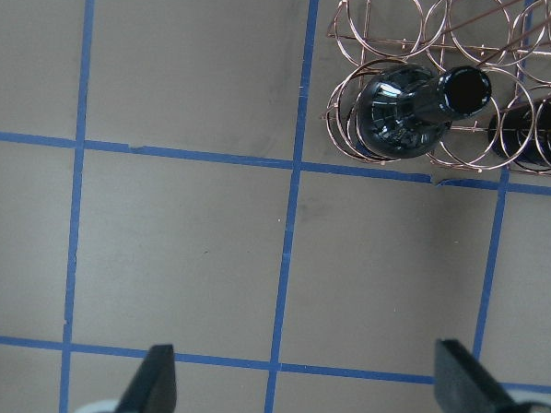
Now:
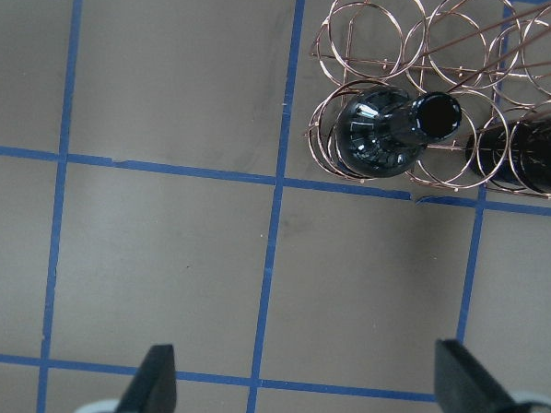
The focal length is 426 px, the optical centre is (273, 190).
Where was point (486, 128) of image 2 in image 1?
[509, 108]
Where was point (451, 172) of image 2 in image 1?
[473, 153]
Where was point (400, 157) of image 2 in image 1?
[423, 136]
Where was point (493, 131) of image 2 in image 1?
[516, 111]
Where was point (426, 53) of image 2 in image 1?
[447, 30]
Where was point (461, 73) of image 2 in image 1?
[483, 51]
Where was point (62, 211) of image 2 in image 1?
[80, 198]
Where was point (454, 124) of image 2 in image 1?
[484, 99]
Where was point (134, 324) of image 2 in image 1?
[153, 309]
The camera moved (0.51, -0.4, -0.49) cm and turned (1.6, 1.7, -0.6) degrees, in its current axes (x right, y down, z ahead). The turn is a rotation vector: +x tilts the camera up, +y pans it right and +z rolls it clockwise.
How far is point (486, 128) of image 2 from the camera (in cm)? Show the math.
In image 1: (509, 108)
Lens distortion: small
With the camera's turn undone = (509, 108) rotated by (-1.6, -1.7, 0.6) degrees = (492, 124)
Shift in x = 492 − 486 = 6 px, too small to triangulate
Depth by eye ≈ 43.8 cm
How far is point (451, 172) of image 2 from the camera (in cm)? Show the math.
In image 1: (473, 153)
Lens distortion: small
With the camera's turn undone = (473, 153) rotated by (-1.6, -1.7, 0.6) degrees = (458, 167)
Shift in x = 458 − 451 = 7 px, too small to triangulate
Depth by eye ≈ 49.4 cm
